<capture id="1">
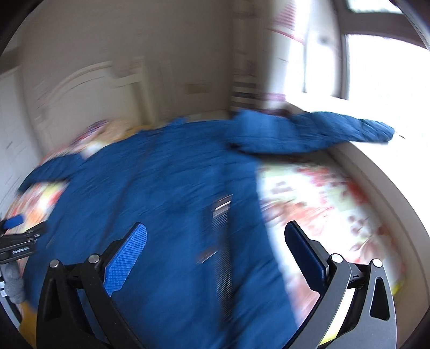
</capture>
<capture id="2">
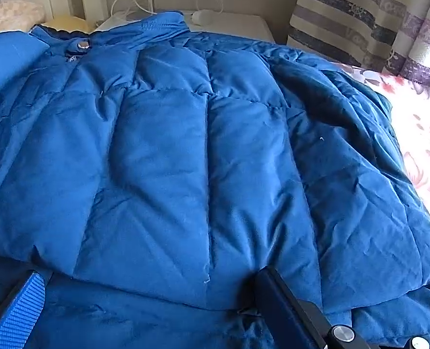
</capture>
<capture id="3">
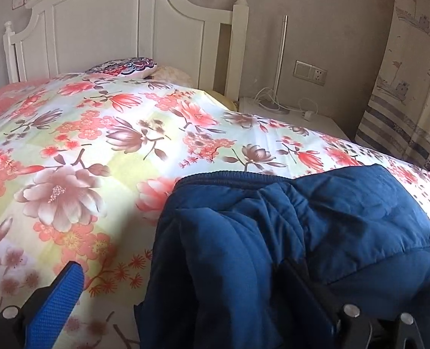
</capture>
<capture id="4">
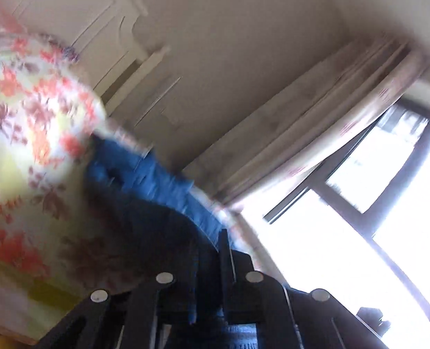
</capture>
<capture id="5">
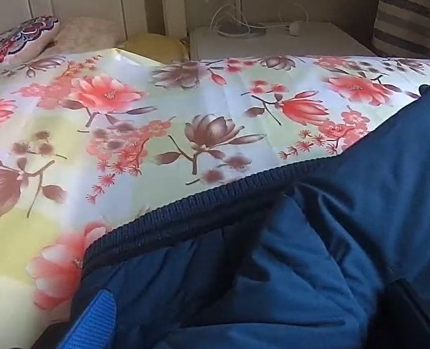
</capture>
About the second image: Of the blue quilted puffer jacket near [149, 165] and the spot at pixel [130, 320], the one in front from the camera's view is the spot at pixel [130, 320].
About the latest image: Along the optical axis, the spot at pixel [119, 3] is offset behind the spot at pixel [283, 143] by 63 cm.
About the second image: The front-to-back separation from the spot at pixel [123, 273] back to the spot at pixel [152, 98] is 6 cm.
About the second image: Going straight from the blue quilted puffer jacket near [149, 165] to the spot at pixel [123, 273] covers 5 cm.
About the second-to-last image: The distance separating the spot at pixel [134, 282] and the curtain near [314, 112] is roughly 121 cm.
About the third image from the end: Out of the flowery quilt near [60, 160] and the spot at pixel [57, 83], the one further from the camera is the spot at pixel [57, 83].
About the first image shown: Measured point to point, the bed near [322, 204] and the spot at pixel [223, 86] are 110 cm apart.
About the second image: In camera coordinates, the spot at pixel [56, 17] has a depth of 82 cm.
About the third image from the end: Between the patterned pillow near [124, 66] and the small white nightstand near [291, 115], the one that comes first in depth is the patterned pillow.
